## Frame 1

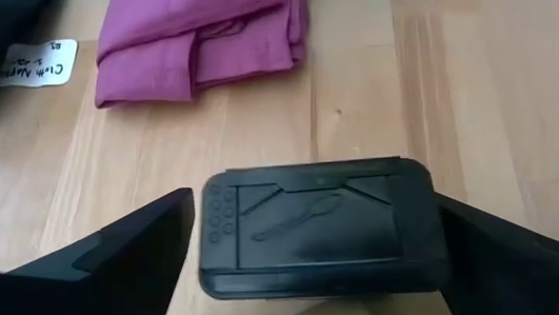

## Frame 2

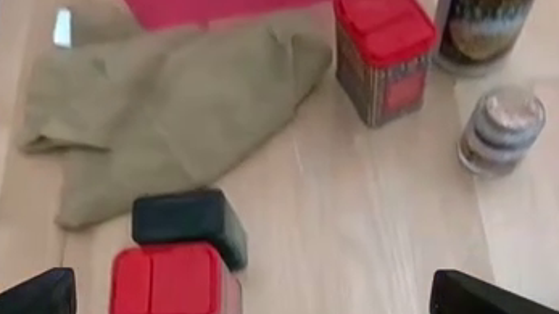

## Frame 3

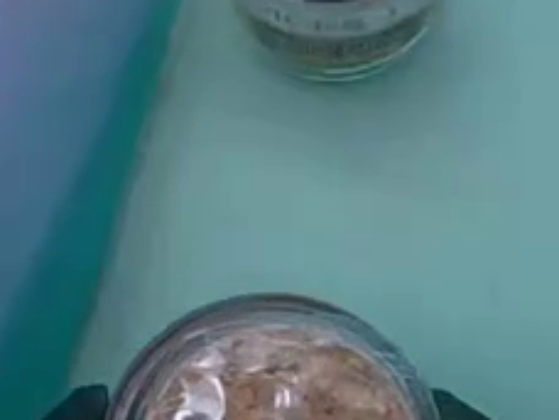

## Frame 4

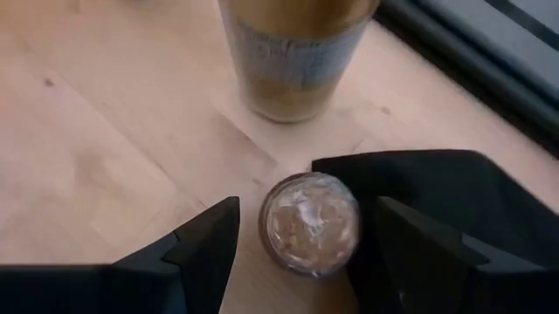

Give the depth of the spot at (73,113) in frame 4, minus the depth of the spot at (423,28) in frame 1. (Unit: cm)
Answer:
-3.1 cm
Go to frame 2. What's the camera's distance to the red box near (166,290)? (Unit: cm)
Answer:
28.5 cm
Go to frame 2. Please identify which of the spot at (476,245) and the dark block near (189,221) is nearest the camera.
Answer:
The dark block near (189,221)
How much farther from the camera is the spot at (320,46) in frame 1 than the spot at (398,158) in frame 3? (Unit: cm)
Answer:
4.1 cm
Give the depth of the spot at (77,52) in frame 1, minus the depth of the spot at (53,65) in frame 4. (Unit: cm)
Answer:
4.9 cm
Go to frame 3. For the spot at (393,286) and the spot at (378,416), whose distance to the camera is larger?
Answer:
The spot at (393,286)
